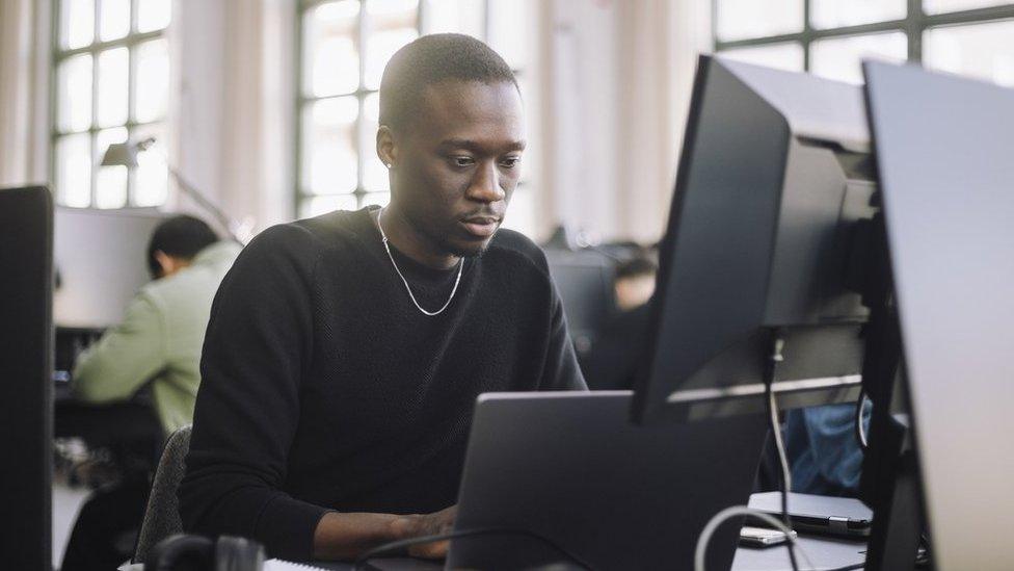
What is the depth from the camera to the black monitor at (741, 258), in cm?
81.7
